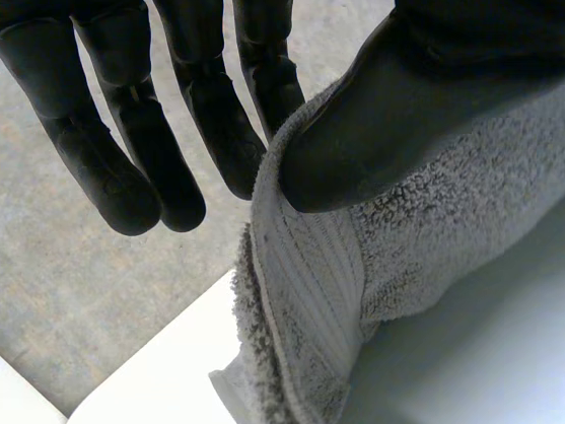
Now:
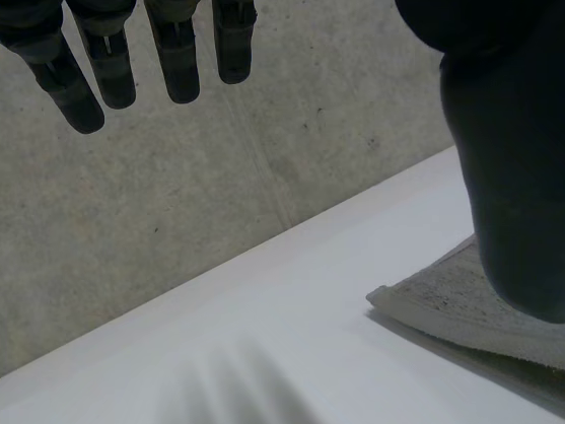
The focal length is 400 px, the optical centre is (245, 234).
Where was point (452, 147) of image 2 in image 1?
hidden
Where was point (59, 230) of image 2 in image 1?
[102, 266]
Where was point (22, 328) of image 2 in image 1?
[93, 352]
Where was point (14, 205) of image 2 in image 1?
[61, 255]
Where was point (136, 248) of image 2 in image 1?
[167, 264]
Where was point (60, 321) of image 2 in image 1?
[121, 339]
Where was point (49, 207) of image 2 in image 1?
[89, 249]
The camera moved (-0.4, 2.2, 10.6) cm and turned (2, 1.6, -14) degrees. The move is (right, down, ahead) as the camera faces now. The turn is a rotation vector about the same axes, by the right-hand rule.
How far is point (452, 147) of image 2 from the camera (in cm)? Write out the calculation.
Match in image 1: hidden, so can't triangulate
Estimated depth ≈ 75.6 cm
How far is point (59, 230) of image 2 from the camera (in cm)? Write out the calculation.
Match in image 1: (102, 266)
Lens distortion: small
With the camera's turn undone = (102, 266) rotated by (-2, -1.6, 14) degrees = (84, 243)
Parallax in x = 84 - 59 = 25 px
Pixels from centre = 84 - 245 = -161 px
Depth = (focal length * move right - pixels from centre * move ahead) / parallax = (400 * (-0.4) - (-161) * 10.6) / 25 = (-160 - (-1706.6)) / 25 = 1546.6 / 25 = 61.9 cm
